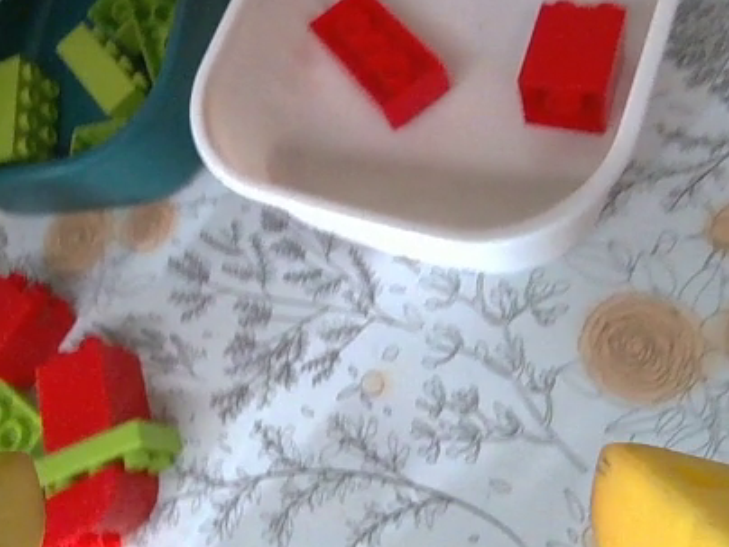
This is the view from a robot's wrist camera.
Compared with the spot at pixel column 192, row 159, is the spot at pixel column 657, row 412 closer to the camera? yes
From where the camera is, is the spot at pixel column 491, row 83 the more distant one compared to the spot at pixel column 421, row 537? yes
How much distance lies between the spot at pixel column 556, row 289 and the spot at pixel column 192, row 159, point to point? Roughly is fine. roughly 7 in
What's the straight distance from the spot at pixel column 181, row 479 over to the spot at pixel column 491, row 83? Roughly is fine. roughly 8 in
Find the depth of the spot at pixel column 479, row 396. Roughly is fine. roughly 10 in
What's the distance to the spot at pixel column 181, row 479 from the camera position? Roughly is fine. roughly 11 in
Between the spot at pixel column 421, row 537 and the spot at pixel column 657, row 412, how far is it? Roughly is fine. roughly 4 in
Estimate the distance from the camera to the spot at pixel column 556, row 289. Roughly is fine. roughly 11 in
